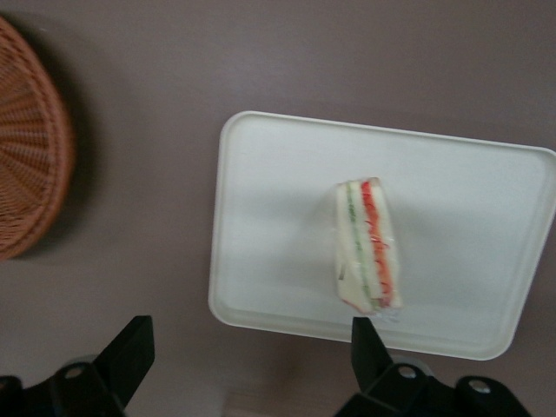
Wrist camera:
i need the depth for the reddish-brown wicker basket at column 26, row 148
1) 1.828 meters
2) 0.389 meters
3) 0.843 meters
2
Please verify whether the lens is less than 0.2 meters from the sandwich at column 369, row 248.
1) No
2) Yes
1
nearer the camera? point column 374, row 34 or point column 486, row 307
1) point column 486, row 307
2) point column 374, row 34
2
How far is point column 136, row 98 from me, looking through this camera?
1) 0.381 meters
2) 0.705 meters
1
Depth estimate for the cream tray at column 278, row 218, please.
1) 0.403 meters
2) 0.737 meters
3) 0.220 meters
1
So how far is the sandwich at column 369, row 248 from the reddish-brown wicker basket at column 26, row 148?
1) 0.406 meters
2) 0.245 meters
1
